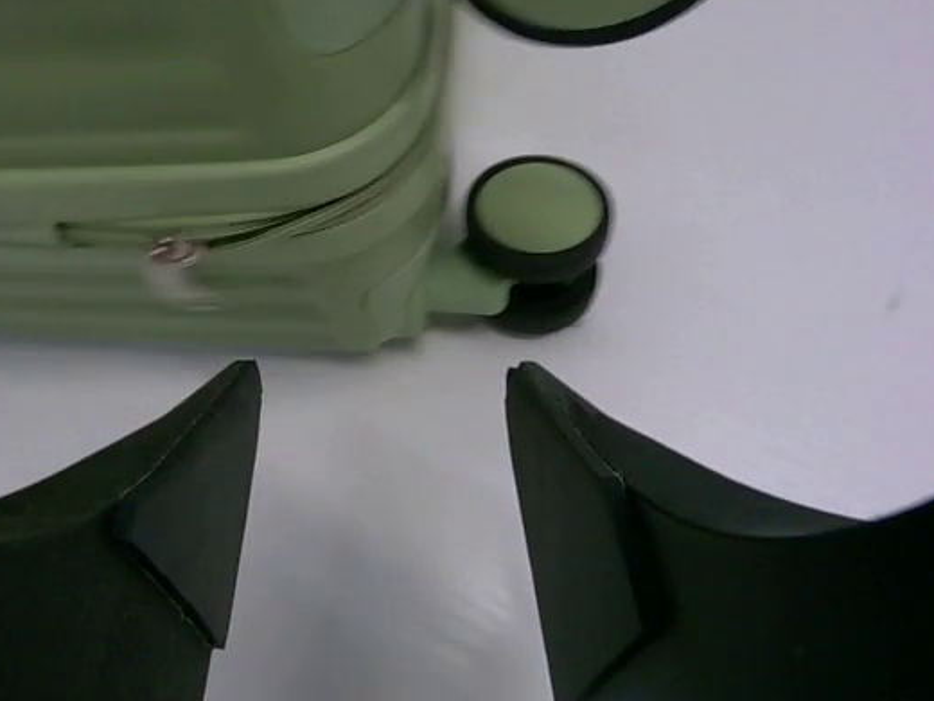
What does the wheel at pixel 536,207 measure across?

5.0 centimetres

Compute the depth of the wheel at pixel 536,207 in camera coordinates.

25.3 centimetres

